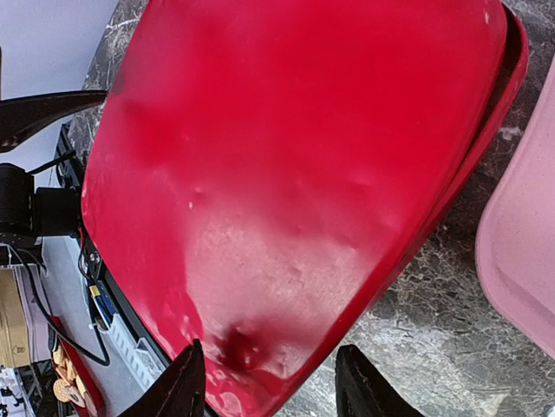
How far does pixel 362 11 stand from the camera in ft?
0.242

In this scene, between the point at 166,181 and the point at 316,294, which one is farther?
the point at 166,181

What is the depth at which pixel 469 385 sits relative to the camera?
106 millimetres

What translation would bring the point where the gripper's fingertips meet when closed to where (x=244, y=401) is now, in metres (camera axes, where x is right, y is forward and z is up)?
(-0.010, 0.002, -0.021)

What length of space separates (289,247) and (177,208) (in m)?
0.052

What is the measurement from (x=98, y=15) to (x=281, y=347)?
20.94 inches

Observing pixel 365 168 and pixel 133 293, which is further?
pixel 133 293

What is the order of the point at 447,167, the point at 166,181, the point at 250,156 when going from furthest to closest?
1. the point at 166,181
2. the point at 250,156
3. the point at 447,167

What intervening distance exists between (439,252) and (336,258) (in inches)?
2.92

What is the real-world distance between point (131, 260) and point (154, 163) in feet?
0.166

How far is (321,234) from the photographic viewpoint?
3.21 inches

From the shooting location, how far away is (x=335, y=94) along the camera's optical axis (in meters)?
0.080

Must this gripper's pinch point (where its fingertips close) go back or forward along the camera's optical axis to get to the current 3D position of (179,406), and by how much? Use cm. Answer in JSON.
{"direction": "back", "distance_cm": 2.7}

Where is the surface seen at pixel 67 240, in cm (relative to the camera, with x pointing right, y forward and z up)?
(-31.6, 38.9, -4.8)

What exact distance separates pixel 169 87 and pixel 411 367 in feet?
0.586

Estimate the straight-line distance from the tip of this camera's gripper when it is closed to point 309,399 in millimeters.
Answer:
95

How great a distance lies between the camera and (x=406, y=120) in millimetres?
69

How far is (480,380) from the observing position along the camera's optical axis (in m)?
0.104

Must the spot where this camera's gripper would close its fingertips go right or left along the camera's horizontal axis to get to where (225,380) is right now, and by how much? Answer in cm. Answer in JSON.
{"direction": "left", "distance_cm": 1.8}

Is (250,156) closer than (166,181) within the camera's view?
Yes

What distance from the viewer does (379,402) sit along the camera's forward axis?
0.058 meters

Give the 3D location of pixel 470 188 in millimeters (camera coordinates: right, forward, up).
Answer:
(91, 113, 9)

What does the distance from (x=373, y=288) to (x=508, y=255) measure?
8.0cm

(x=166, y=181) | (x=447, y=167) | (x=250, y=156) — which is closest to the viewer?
(x=447, y=167)

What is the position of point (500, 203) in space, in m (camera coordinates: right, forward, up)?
(0.098, 0.099, 0.002)

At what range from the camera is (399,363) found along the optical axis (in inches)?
5.08

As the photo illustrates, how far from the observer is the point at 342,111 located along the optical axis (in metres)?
0.079
